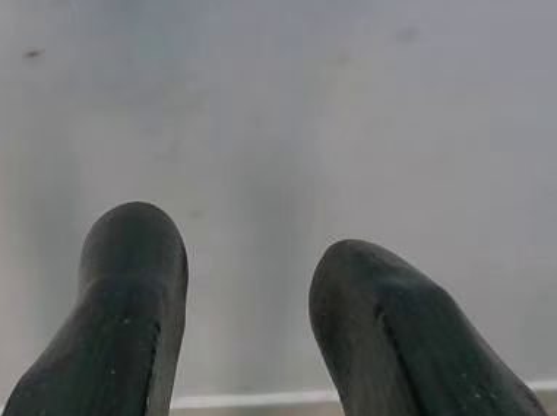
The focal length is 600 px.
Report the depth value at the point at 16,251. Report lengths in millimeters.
It's 750 mm away.

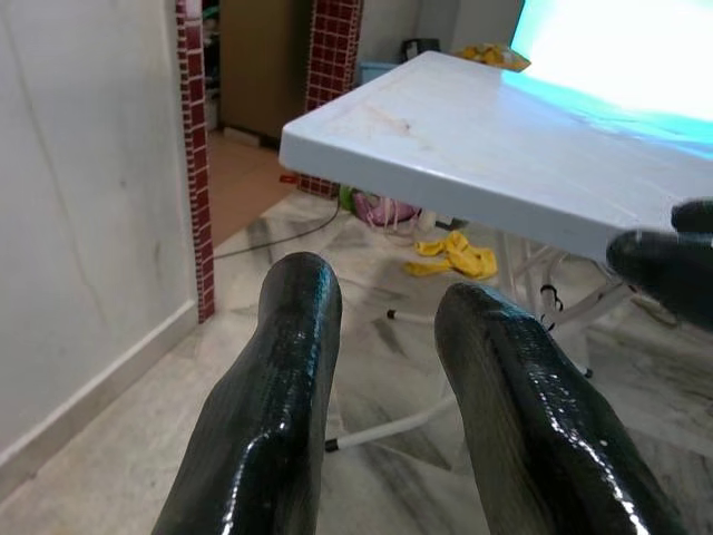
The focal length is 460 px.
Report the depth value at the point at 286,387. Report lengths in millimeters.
It's 61 mm away.

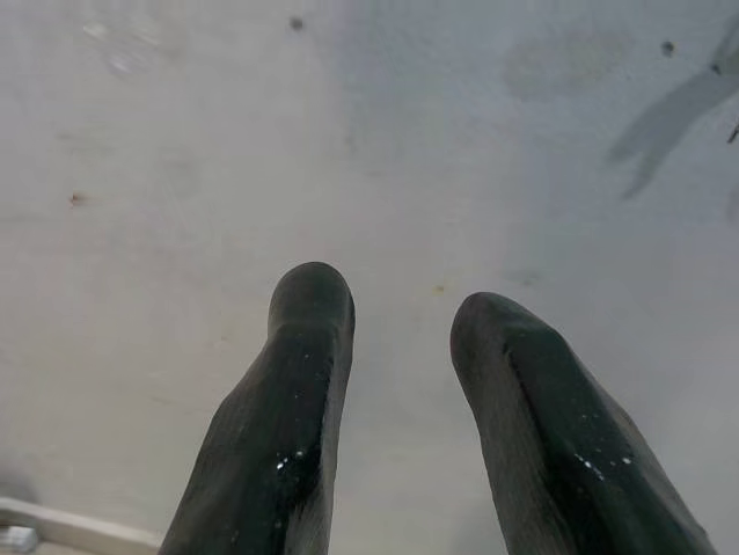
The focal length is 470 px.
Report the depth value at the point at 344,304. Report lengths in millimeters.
It's 88 mm away.

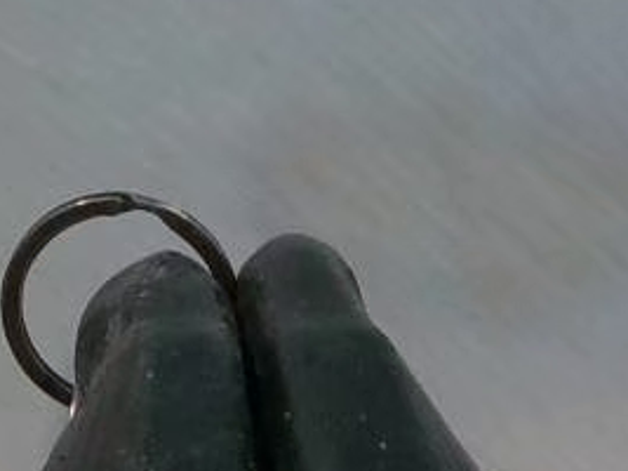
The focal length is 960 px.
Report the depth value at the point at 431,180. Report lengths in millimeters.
It's 154 mm away.

